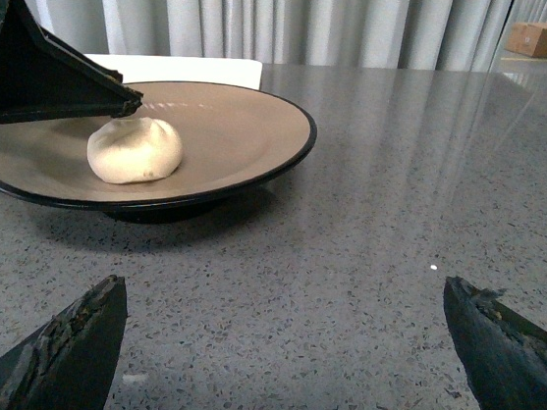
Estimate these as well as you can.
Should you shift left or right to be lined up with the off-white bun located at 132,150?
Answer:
Left
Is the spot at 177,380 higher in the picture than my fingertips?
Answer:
No
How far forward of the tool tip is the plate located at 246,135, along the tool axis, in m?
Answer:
Roughly 0.217 m
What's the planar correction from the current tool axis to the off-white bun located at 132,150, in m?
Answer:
Left 0.076 m, down 0.022 m
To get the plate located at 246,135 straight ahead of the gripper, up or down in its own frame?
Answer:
Down
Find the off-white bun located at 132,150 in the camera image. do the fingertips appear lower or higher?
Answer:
Lower
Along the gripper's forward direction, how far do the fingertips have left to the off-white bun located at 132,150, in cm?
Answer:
Roughly 14.1 cm
